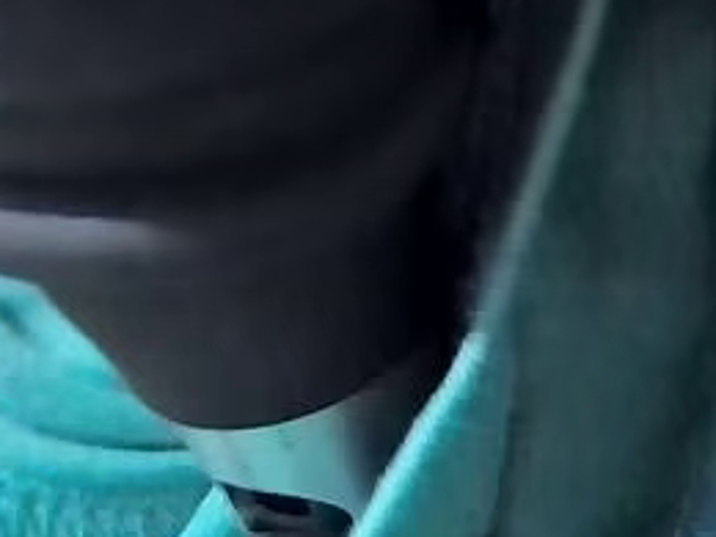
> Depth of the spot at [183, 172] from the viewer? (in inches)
2.1in
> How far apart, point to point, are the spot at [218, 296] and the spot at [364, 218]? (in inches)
0.4in
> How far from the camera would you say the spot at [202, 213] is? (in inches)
2.1in
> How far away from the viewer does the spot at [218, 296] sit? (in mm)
59mm
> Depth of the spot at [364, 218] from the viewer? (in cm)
5.8cm
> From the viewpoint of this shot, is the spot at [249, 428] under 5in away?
yes
